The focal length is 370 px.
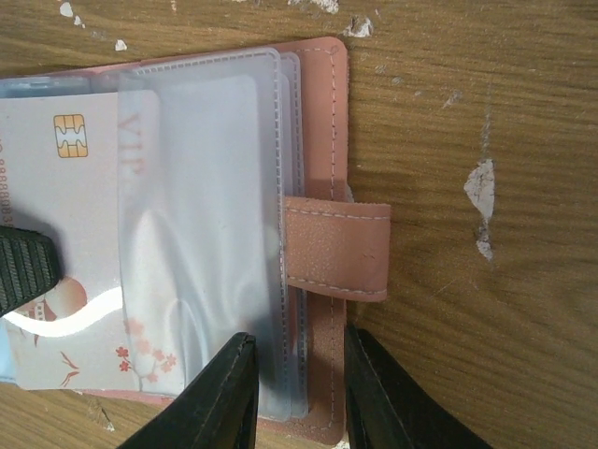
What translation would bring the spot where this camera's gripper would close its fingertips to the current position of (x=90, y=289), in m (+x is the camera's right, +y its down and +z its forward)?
(-0.062, -0.014, 0.010)

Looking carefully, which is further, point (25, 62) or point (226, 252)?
point (25, 62)

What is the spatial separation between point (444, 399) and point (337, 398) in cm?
2.7

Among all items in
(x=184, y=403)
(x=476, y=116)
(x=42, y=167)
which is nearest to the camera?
(x=184, y=403)

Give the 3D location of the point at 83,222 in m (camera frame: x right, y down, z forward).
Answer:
(-0.061, -0.001, 0.102)

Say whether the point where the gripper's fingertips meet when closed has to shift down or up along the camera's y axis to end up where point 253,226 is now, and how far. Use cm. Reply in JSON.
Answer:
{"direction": "up", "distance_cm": 3.3}

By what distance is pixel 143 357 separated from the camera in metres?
0.105

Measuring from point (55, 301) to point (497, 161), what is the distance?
127 millimetres

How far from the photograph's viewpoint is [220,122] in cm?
8.5

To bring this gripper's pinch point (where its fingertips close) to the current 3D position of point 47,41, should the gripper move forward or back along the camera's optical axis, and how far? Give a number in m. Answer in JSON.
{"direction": "forward", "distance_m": 0.020}

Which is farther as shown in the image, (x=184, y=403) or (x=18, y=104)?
(x=18, y=104)

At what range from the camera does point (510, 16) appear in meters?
0.078

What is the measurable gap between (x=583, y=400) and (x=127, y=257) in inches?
4.63

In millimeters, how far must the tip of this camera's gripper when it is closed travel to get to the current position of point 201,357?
28

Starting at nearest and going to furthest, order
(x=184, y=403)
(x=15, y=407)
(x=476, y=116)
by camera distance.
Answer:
(x=184, y=403)
(x=476, y=116)
(x=15, y=407)

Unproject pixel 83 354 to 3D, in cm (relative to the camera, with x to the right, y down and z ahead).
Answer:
(-6.7, 3.9, 11.2)

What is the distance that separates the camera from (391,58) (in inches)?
3.40

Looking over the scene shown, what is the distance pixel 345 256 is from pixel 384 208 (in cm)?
1.4

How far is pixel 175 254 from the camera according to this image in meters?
0.095

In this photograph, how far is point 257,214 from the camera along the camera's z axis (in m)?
0.086

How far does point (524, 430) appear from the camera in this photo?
0.285ft

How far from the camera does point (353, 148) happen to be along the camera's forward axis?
91 mm

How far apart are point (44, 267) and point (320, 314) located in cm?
7.8

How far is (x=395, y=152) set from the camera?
0.088 meters

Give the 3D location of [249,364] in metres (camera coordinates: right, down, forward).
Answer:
(-0.012, 0.032, 0.084)

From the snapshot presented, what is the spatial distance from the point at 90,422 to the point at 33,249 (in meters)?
0.070

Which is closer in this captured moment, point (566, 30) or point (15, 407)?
point (566, 30)
